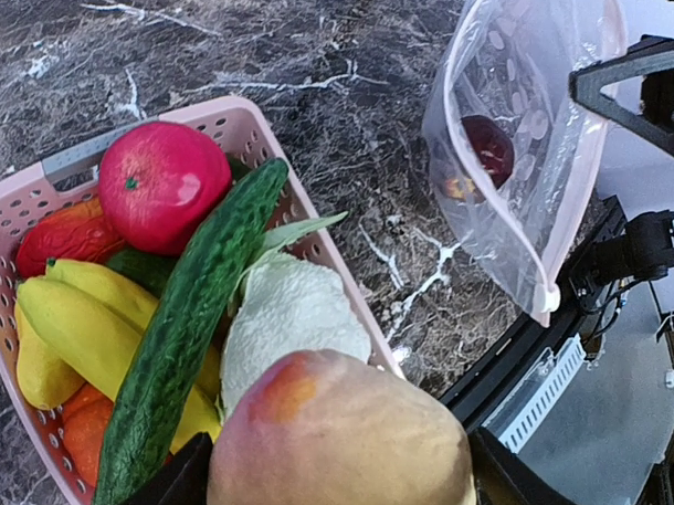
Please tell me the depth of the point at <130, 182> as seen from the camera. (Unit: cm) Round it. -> about 16 cm
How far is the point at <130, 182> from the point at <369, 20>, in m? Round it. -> about 0.41 m
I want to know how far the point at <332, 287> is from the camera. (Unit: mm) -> about 192 mm
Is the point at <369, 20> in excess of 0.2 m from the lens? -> yes
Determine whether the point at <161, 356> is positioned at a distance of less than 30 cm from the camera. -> yes
